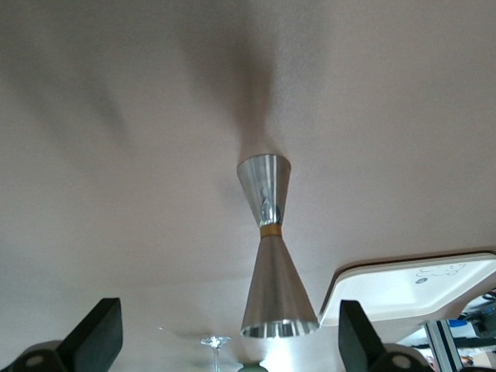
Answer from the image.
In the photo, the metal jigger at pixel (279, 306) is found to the right of the gripper.
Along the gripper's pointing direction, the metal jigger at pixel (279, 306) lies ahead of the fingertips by 4 centimetres.
